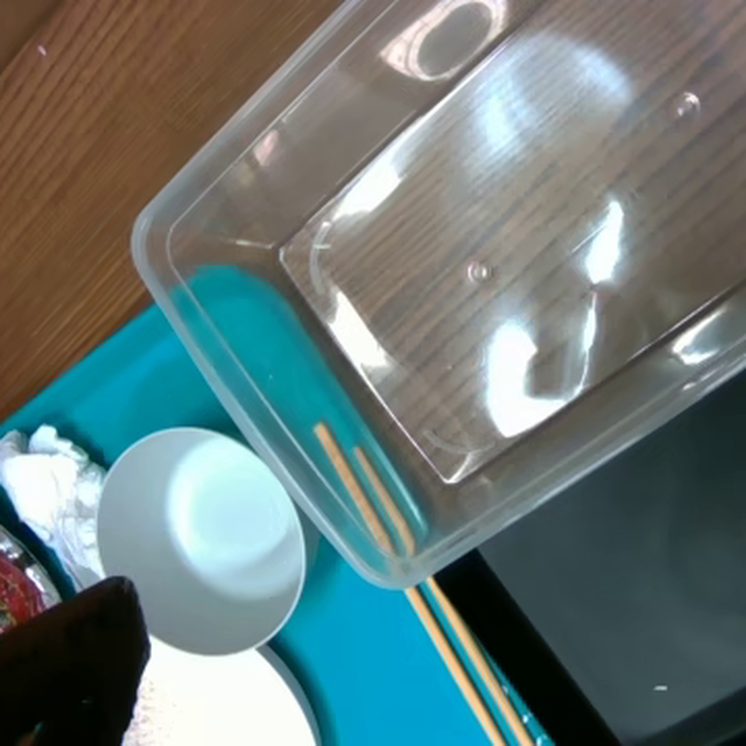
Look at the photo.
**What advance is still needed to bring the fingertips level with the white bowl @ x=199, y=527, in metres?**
Approximately 0.241 m.

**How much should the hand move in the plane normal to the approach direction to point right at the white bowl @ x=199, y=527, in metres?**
Go 0.153 m left and 0.172 m down.

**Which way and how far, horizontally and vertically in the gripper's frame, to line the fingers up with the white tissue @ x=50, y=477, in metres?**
It's 0.238 m left and 0.144 m down.

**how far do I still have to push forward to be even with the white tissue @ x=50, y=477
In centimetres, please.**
Estimated 25.0 cm.

